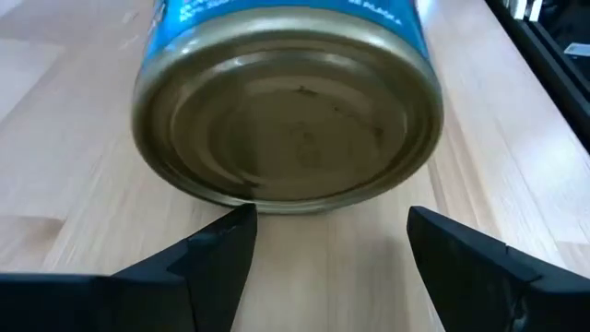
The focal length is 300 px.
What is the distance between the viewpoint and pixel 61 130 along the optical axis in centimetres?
12.2

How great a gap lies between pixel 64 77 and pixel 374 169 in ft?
0.493

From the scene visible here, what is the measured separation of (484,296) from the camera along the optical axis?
0.065 m

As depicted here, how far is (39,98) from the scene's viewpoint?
13.1cm

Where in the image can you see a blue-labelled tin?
(288, 101)

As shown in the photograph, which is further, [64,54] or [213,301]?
[64,54]

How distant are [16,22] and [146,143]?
6.12 inches

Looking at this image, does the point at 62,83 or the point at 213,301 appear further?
the point at 62,83

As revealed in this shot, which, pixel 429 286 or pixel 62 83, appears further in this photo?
pixel 62 83

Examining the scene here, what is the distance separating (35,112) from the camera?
0.412 feet

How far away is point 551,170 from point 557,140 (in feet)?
0.084

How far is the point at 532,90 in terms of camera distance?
180 mm

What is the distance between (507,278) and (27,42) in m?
0.220

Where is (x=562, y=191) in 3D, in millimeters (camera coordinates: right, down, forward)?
(119, 10, 132)

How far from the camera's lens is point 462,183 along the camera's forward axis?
0.426ft

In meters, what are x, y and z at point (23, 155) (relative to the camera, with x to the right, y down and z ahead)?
(-0.104, -0.005, 0.112)

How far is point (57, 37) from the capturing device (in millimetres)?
158

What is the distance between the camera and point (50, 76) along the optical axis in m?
0.140
